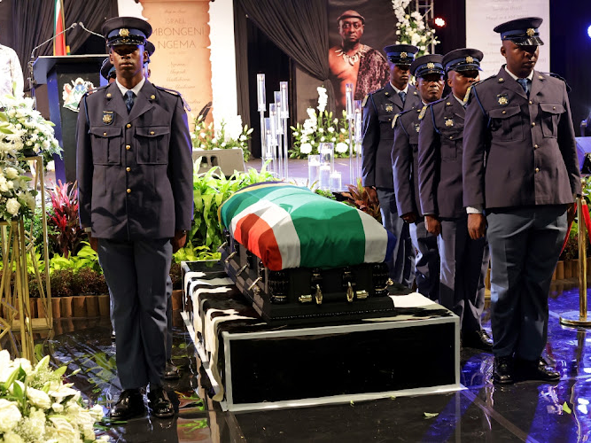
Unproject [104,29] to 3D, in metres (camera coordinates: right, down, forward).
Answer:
(-0.82, -0.82, 3.59)

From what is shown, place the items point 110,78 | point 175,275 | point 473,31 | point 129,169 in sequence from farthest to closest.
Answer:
point 473,31 → point 175,275 → point 110,78 → point 129,169

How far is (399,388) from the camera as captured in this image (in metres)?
3.71

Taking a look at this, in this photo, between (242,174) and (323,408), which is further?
(242,174)

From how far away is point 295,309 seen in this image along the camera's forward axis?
12.1 ft

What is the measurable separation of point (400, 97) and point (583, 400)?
8.15 ft

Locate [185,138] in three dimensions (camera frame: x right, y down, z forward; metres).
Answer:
(-0.47, -0.36, 3.61)

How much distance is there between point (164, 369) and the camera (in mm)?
3591

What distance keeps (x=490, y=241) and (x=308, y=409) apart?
3.80 ft

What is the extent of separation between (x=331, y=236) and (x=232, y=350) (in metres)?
0.66

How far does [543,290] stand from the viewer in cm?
382

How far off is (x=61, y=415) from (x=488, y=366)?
9.50 feet

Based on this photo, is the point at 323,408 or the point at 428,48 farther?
the point at 428,48

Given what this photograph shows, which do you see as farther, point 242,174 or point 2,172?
point 242,174

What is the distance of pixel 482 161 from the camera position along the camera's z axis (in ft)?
12.7

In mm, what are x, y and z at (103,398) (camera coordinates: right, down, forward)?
(-873, 802, 3798)

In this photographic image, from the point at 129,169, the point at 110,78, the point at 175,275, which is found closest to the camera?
the point at 129,169

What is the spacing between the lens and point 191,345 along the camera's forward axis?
468cm

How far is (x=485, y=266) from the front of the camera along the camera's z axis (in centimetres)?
451

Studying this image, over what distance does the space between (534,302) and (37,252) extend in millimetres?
3591

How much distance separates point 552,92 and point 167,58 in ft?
32.2

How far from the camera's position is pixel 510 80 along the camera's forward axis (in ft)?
12.5

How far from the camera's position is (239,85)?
43.6ft
